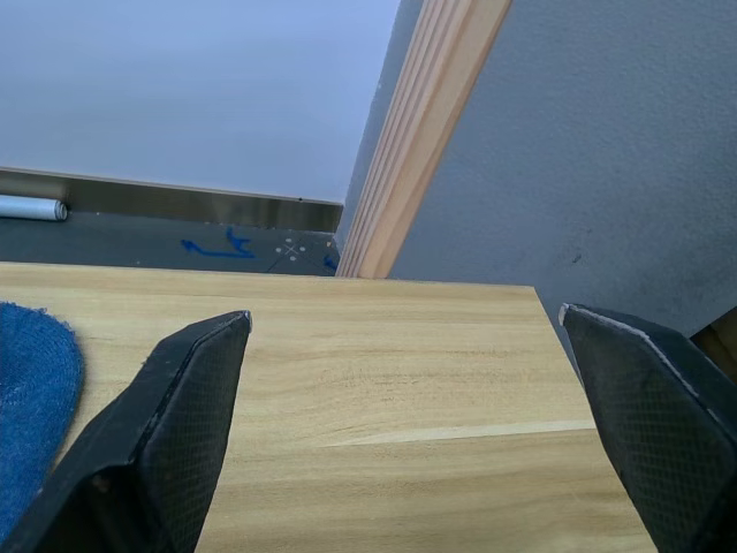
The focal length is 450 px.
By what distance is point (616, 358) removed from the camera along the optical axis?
82 millimetres

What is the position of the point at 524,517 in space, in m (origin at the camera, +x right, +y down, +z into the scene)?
(0.066, 0.104, 0.189)

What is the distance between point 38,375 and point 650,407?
223 millimetres

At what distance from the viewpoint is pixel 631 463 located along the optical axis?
0.259 ft

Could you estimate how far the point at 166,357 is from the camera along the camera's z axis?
0.237 ft

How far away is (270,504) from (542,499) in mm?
117

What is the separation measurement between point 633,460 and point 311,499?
0.438 ft

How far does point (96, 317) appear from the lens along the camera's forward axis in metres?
0.212

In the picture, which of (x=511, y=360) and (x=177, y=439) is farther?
(x=511, y=360)

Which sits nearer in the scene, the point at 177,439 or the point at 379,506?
the point at 177,439

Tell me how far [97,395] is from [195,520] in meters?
0.148

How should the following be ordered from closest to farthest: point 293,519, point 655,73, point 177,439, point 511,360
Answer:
point 177,439
point 293,519
point 511,360
point 655,73

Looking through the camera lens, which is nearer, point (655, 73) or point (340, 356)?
point (340, 356)

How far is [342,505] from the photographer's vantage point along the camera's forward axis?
0.586 ft

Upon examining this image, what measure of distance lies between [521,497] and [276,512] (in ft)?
0.342

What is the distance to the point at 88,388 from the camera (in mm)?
191

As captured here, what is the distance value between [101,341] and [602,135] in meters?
0.587

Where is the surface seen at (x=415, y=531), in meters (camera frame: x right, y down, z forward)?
(0.018, 0.104, 0.179)

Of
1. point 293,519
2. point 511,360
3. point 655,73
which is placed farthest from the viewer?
point 655,73

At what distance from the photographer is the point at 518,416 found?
21.9 centimetres

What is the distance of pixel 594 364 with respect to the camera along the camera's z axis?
9.1 cm

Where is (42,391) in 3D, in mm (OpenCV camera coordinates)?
(-138, 50, 187)

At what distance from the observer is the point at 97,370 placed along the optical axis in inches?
7.74
